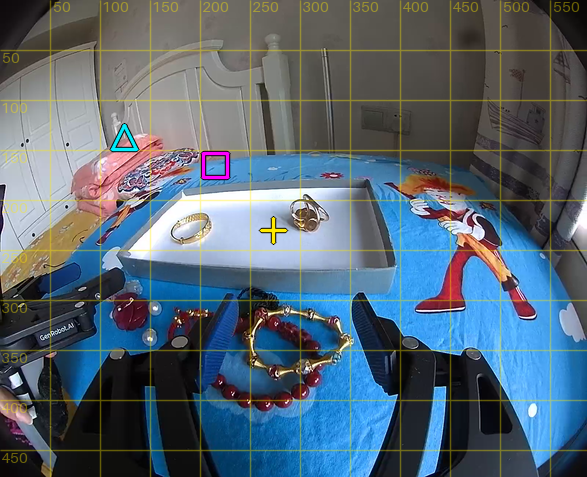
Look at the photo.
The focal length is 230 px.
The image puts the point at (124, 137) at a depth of 123.2 cm.
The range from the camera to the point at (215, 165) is 49.4 cm.
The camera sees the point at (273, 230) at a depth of 26.5 cm.
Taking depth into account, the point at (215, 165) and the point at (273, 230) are 32.9 cm apart.
